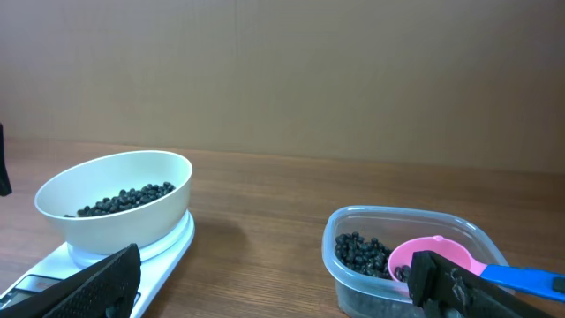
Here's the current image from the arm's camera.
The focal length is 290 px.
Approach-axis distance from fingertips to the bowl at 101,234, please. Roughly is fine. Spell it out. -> Fifteen centimetres.
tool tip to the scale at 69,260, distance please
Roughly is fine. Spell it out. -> Thirty-four centimetres.
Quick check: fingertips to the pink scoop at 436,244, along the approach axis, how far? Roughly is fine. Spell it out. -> Fifteen centimetres.
